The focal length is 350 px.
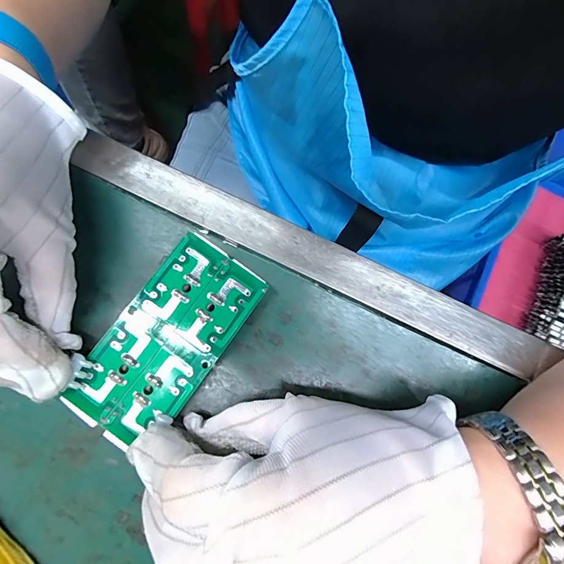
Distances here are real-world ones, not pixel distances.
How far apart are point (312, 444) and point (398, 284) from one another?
4.09 inches

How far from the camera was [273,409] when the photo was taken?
0.154 metres

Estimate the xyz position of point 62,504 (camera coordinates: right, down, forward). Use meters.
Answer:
(-0.107, 0.109, 0.172)

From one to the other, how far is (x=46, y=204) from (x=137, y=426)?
11.2cm

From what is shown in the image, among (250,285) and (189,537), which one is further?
(250,285)

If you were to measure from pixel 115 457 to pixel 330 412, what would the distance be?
11.5 cm

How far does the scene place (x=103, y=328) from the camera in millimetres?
193

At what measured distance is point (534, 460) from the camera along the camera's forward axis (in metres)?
0.128

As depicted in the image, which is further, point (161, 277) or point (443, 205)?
point (443, 205)

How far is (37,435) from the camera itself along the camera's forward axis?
17.8 centimetres

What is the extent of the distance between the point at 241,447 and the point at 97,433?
0.080 m

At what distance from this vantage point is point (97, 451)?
0.178m

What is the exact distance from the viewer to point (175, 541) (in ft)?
0.408

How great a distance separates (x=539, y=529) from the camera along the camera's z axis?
0.122 metres

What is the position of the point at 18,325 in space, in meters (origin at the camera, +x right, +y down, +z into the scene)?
(-0.108, 0.018, 0.144)

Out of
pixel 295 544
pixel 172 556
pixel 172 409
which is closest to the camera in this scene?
pixel 295 544

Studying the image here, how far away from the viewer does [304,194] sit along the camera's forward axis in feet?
1.157

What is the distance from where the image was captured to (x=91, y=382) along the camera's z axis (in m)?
0.174

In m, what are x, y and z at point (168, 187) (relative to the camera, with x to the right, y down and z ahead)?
(-0.066, -0.055, 0.205)

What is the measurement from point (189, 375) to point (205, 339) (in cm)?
1.9

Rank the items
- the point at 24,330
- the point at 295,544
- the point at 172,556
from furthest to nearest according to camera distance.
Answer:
the point at 24,330 > the point at 172,556 > the point at 295,544

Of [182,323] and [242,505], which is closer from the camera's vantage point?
[242,505]

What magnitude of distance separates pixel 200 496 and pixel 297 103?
20.7cm
